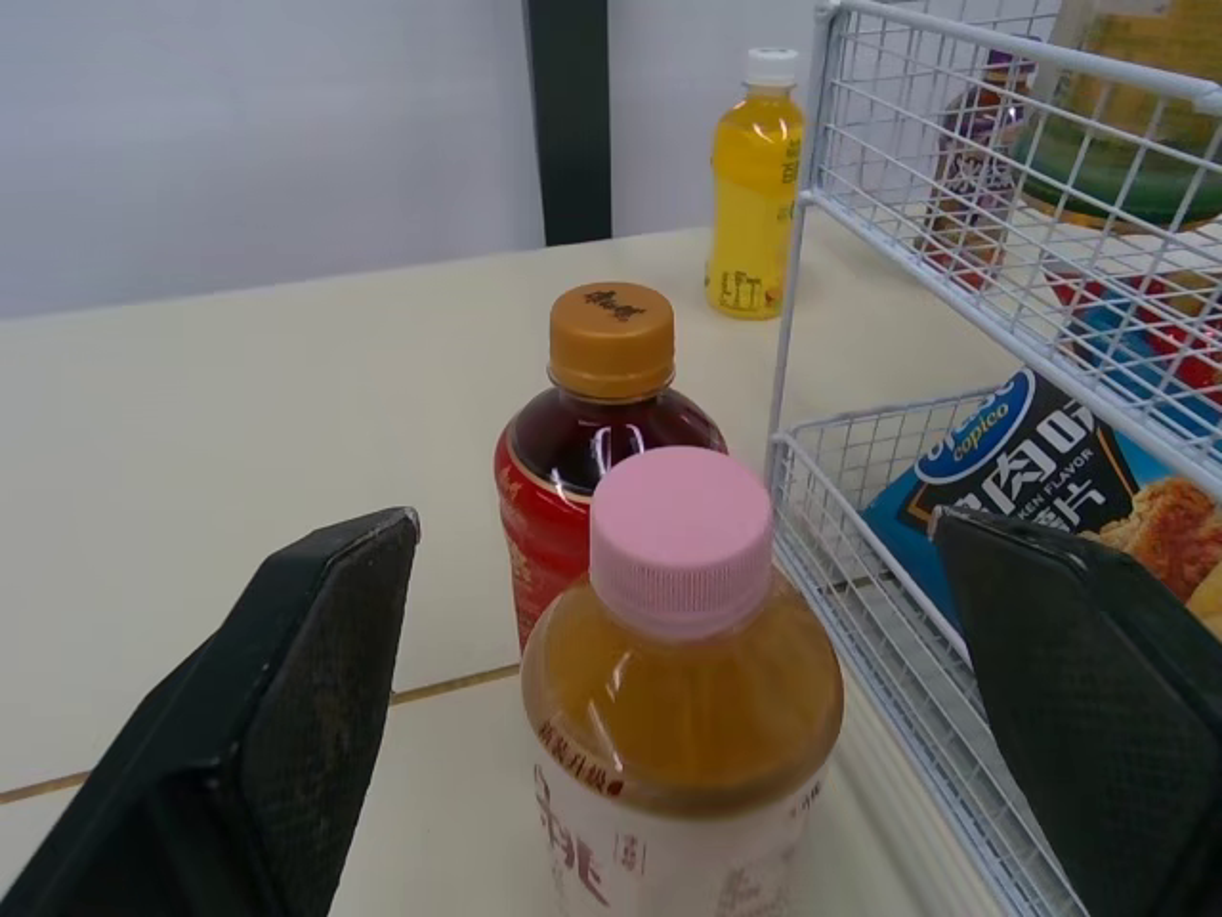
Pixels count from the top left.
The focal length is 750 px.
Of the red bottle at column 608, row 409 and the yellow bottle at column 757, row 142, the one in front from the camera's view is the red bottle.
The width of the cap at column 680, row 516 is 2.8cm.
From the yellow bottle at column 757, row 142 to the red bottle at column 608, row 409 it is 31.6cm.
The distance between the lens and the cap at column 680, row 516 is 11.7cm.
